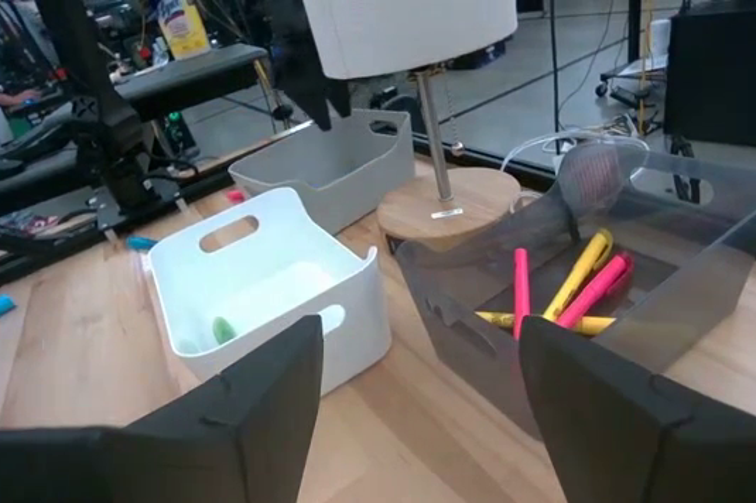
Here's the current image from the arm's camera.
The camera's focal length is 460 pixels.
How far should I advance the hand so its fingertips are level with the dark grey translucent tray at pixel (725, 269)? Round it. Still 14 centimeters.
distance left right from fingers to the dark grey translucent tray at pixel (725, 269)? Round it. From here, 18 centimeters to the right.
